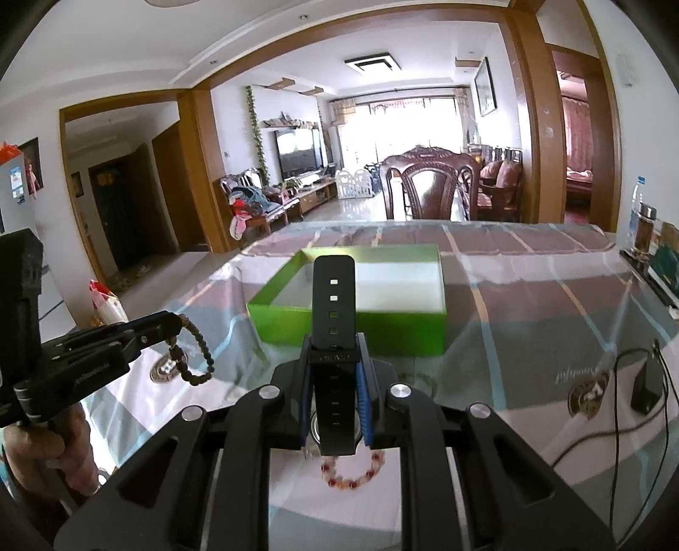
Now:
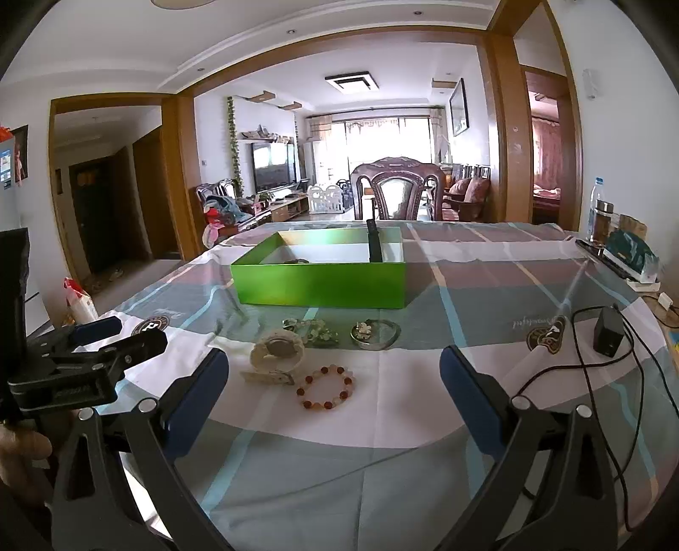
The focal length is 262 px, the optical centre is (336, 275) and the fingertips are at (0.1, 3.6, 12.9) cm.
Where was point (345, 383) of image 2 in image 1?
[373, 460]
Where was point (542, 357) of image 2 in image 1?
[581, 426]
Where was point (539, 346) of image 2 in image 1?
[580, 413]
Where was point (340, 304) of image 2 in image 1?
[370, 349]
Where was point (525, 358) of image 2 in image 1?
[565, 428]
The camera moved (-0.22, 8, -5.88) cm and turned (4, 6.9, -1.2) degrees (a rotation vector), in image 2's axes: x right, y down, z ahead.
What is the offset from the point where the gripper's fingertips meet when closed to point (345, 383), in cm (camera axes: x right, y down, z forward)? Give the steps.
Same point in image 1: (373, 460)
Lens distortion: too large to triangulate
Depth by eye ≈ 25.5 cm
Right of the camera ≈ 1.0 cm
Down from the camera ≈ 11.2 cm
Offset = (right, down, depth) − fingertips = (1.0, 11.2, 25.5) − (0.1, 3.6, 12.9) = (0.9, 7.6, 12.6) cm
Between the fingers? no
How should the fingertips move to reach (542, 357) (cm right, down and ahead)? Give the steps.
Same point in image 1: (581, 426)
Lens distortion: too large to triangulate
Depth by eye ≈ 22.1 cm
Right of the camera ≈ 23.8 cm
Down from the camera ≈ 9.5 cm
Offset = (right, down, depth) − fingertips = (23.8, 9.5, 22.1) − (0.1, 3.6, 12.9) = (23.7, 5.9, 9.2) cm
Between the fingers? no
